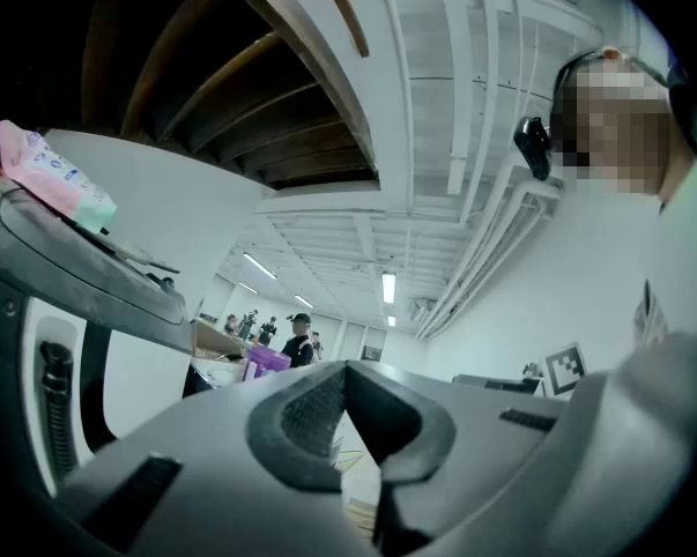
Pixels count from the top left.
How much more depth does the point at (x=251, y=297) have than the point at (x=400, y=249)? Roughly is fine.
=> roughly 2.8 m
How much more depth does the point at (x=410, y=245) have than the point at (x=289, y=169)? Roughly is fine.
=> roughly 0.8 m
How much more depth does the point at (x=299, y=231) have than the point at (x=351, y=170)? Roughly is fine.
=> roughly 1.2 m
